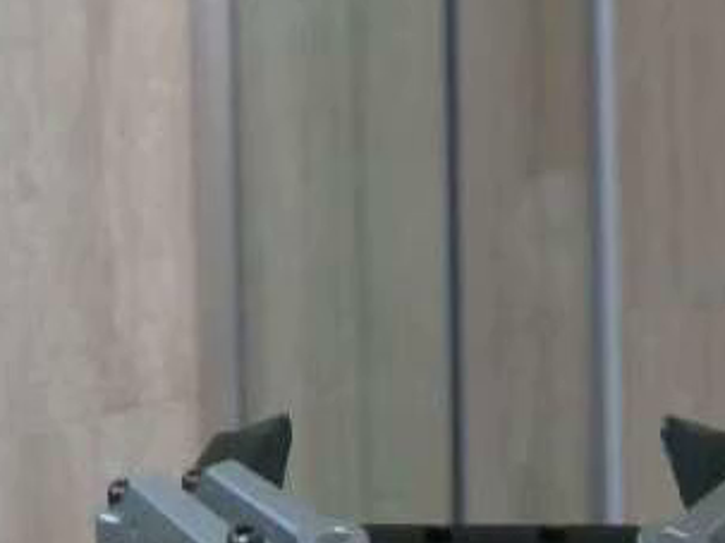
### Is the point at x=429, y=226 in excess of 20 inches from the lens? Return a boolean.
true

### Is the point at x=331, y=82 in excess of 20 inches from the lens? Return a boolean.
true

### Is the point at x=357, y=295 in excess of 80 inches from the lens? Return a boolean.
false

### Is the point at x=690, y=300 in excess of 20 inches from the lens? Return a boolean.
true

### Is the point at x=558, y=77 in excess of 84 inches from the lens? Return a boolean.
false

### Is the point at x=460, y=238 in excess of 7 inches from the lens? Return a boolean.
true

